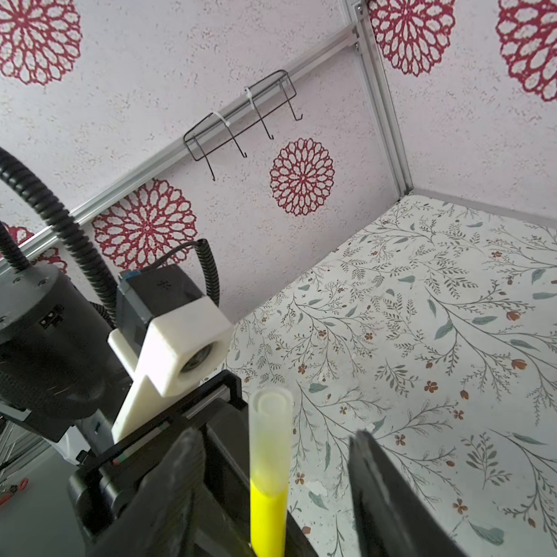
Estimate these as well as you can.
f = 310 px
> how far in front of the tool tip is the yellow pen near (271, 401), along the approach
1.8 centimeters
